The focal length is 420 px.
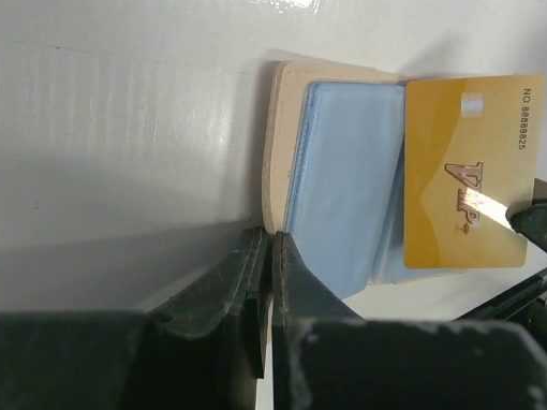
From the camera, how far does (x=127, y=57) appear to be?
0.10 m

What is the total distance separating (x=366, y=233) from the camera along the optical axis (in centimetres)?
18.0

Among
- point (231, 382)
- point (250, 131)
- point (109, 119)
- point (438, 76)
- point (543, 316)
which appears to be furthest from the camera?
point (543, 316)

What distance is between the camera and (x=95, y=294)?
0.390ft

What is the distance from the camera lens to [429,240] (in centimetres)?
18.5

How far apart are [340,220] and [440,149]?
0.05 m

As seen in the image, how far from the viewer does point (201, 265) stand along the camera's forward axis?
0.459 ft

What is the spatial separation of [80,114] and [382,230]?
5.32 inches

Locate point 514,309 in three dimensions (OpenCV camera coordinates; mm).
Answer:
(257, 111, 438)

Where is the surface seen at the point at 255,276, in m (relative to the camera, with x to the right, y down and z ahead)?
(-0.004, 0.017, 0.101)

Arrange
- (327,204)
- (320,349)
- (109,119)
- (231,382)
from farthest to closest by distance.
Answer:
1. (327,204)
2. (109,119)
3. (231,382)
4. (320,349)

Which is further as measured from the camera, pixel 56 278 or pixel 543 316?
pixel 543 316

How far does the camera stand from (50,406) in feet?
0.10

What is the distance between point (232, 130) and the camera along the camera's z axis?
127 millimetres

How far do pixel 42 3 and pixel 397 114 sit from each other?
0.415 ft

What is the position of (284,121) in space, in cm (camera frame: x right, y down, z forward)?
(0.4, -2.6, 13.2)

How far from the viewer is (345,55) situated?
0.475 feet

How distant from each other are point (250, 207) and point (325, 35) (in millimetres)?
63

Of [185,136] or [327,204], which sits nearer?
[185,136]

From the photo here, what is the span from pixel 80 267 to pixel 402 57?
14.0cm

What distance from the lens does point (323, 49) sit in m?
0.14

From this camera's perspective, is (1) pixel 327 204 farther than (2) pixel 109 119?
Yes

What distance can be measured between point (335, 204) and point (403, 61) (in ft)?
0.22
